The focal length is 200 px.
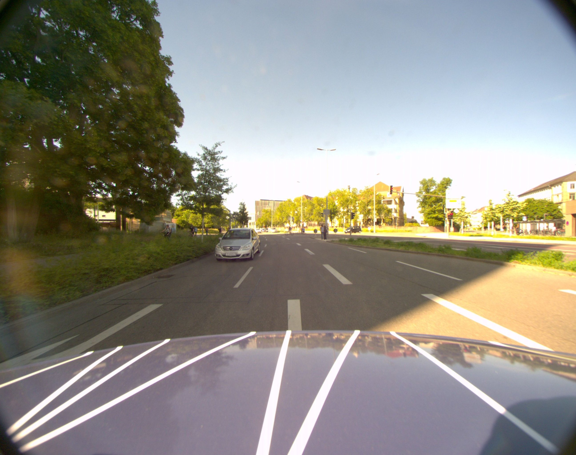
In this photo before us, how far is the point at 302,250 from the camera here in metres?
14.2

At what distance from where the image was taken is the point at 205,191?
12.6 m

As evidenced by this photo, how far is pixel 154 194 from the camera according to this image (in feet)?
51.2

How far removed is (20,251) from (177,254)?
8332 millimetres

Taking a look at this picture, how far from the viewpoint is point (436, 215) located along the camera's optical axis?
2954 inches

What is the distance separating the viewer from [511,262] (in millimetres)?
7566

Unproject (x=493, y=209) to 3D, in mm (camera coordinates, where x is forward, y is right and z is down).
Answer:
(30340, 30680, -3053)

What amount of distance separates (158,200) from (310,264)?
13.9 metres

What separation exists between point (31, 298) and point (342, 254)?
11.1 metres

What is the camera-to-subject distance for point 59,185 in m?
11.2

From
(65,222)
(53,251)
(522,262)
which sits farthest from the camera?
(65,222)

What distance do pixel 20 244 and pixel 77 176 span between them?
214 inches

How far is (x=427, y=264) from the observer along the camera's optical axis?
8.08 metres

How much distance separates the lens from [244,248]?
948 centimetres

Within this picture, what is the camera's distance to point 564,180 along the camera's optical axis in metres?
76.7

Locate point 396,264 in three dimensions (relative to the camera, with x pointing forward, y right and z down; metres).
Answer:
(8.30, 4.41, 1.42)

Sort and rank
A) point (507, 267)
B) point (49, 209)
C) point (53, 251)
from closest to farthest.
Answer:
point (507, 267) → point (53, 251) → point (49, 209)

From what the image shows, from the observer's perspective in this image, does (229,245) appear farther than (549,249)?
No

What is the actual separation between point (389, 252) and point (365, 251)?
4.34 feet

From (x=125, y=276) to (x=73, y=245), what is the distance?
34.3 feet

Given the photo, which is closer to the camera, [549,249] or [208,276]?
[208,276]

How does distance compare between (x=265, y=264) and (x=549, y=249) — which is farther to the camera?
(x=549, y=249)

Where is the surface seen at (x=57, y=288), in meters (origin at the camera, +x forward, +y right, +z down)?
(4.53, -5.20, 1.32)
